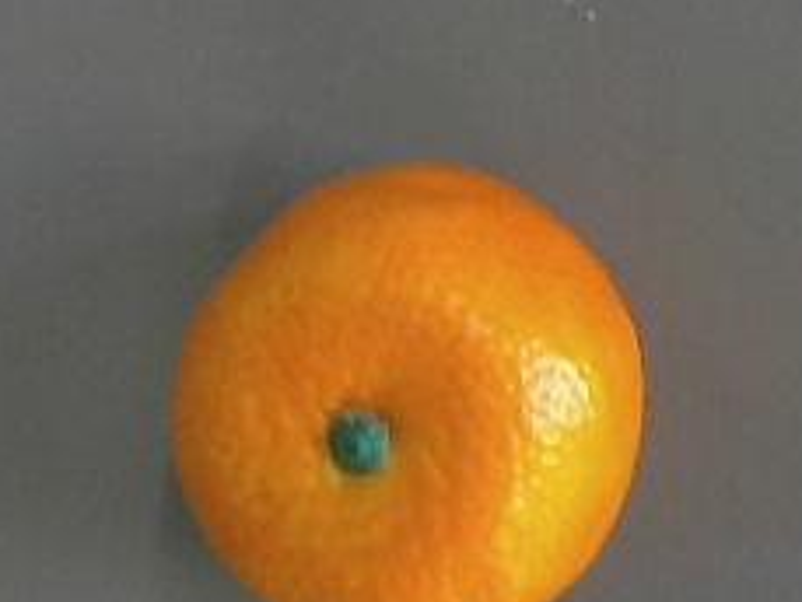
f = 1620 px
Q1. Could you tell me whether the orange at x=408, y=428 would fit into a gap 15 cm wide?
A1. yes

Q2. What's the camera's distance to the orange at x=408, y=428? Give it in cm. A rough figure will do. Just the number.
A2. 23

